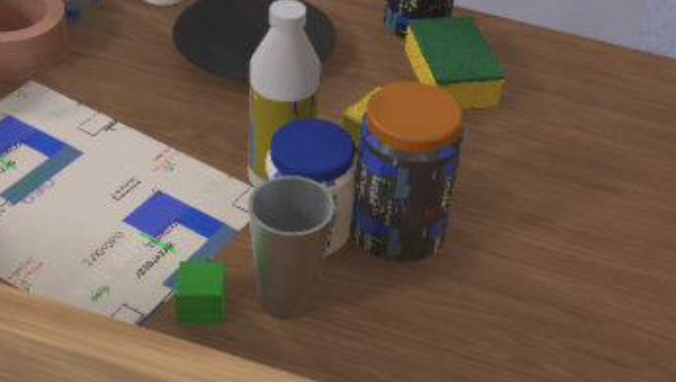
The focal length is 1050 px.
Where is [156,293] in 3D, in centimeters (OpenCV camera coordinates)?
(-14.9, 8.3, 87.4)

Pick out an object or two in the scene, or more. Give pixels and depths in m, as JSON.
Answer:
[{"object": "jar", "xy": [406, 170], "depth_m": 0.838}]

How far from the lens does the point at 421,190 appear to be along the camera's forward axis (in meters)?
0.85

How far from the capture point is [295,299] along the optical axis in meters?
0.84

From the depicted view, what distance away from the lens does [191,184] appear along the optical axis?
97.4cm

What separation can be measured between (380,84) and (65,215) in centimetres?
36.0

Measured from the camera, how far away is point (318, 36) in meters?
1.14

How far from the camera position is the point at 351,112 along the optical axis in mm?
1006

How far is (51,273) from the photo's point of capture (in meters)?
0.88

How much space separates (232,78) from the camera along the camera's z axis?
3.481 ft

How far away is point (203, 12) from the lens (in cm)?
115.8

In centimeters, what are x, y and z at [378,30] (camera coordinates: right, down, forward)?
(4.6, -18.4, 118.6)
